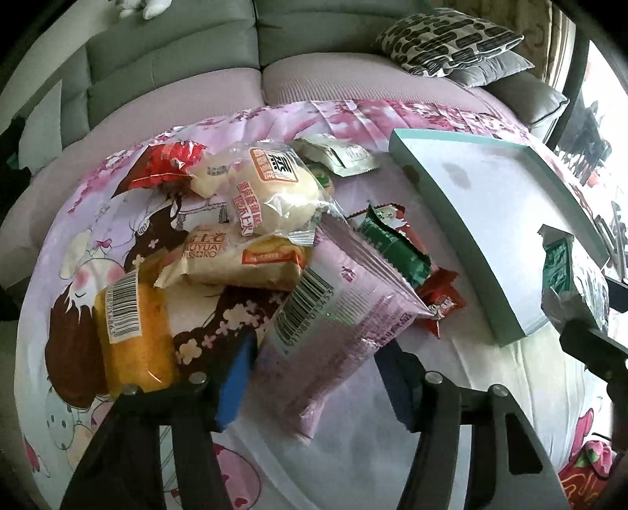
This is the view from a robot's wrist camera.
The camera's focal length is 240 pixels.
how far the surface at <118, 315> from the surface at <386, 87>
I get 55.5 centimeters.
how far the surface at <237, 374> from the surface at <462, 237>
I get 17.3 centimeters.
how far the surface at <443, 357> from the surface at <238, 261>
I get 14.4 centimeters.
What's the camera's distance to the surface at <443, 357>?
13.4 centimeters.
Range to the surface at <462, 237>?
15.7 centimeters.
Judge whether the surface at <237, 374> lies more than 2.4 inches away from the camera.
yes
